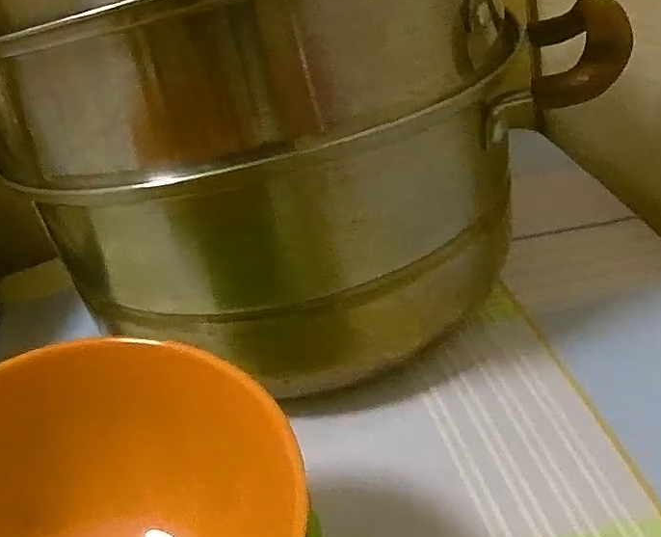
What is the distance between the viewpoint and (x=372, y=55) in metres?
0.27

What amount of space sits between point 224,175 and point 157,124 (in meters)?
0.03

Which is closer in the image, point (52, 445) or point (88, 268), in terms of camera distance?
point (52, 445)

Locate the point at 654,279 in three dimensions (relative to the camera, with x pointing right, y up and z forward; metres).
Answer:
(0.200, 0.001, 0.415)

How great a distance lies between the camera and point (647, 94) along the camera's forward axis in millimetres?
446

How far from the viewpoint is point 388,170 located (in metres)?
0.30

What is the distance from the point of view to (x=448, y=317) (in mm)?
361

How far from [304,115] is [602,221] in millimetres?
280

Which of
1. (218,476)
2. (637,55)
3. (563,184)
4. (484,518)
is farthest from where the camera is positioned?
(563,184)

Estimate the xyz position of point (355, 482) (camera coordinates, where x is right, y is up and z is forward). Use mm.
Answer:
(12, -99, 325)

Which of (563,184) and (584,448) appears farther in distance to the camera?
(563,184)

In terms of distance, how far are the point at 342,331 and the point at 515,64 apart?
0.502 feet

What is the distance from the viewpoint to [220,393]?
0.20 m

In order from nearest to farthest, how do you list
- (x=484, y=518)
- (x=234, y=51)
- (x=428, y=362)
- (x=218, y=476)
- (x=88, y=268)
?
(x=218, y=476) < (x=234, y=51) < (x=484, y=518) < (x=88, y=268) < (x=428, y=362)

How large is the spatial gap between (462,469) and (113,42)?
23.8cm

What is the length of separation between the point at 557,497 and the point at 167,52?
0.809 ft

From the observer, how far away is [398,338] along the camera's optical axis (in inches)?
13.61

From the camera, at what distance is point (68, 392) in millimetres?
211

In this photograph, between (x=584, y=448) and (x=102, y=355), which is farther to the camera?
(x=584, y=448)

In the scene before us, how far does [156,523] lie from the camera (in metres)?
0.21

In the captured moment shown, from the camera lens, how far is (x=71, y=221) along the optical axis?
328 mm

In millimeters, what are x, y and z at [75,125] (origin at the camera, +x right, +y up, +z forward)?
(-105, 63, 288)

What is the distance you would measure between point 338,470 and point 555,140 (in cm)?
38.8
